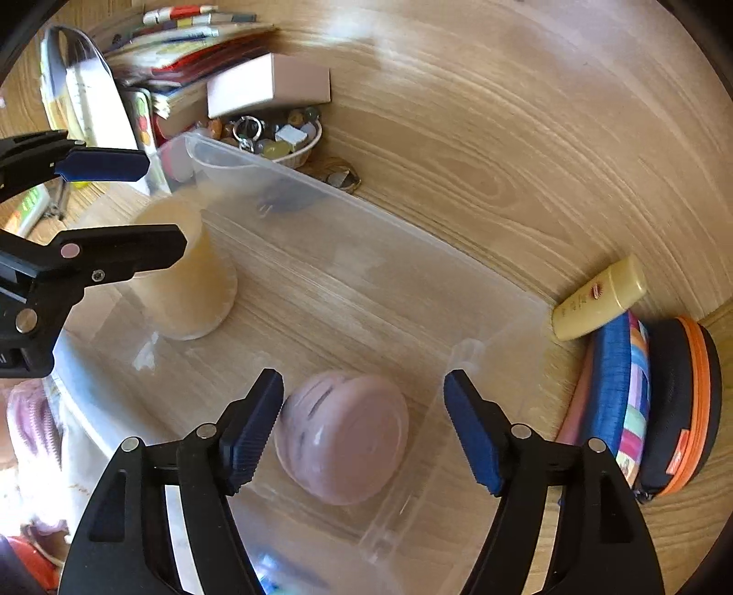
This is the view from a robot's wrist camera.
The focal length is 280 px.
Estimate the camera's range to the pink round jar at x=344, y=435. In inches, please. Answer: 3.9
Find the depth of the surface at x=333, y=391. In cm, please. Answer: 10.6
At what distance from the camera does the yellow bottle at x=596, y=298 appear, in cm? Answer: 16.9
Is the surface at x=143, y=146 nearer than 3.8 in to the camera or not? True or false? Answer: false
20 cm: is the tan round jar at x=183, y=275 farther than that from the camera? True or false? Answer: false
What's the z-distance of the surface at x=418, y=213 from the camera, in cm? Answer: 24.6
